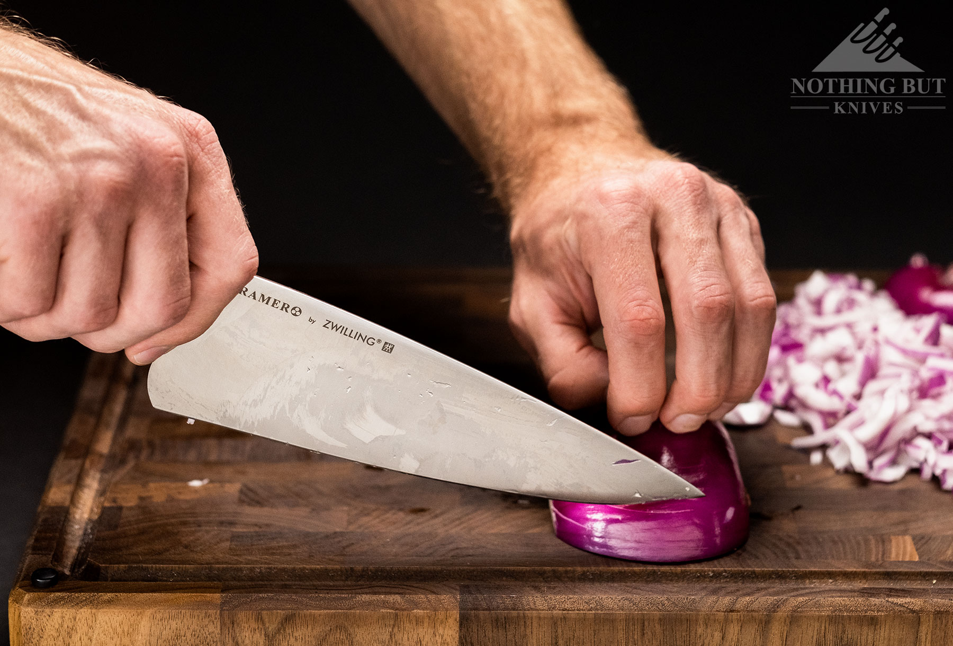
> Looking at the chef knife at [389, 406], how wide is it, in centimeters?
Around 4.5cm
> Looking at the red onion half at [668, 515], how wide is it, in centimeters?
Around 6.7cm
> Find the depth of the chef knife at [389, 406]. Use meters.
Around 0.503m
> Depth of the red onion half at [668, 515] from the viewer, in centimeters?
Around 50.2cm
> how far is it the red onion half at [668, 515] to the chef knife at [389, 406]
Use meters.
Around 0.107m
